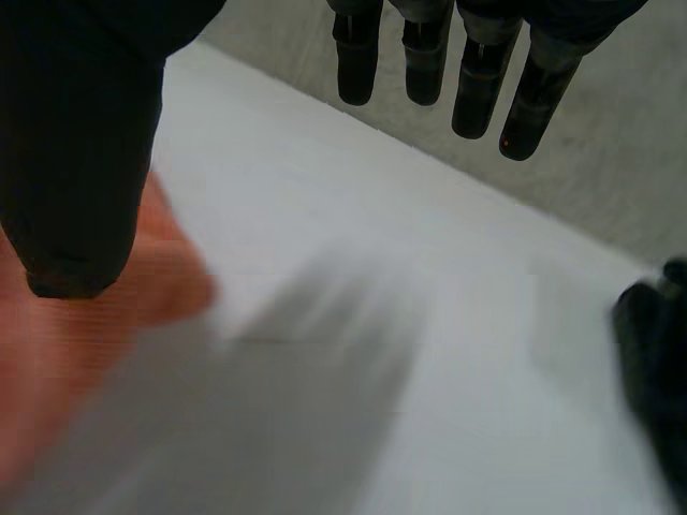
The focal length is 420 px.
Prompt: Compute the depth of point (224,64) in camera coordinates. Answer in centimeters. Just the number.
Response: 64.6

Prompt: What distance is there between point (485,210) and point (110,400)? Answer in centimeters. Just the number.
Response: 48.2

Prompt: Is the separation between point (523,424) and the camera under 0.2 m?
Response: no

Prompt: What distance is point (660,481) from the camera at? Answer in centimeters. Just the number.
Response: 25.9

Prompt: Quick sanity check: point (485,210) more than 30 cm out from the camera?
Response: yes

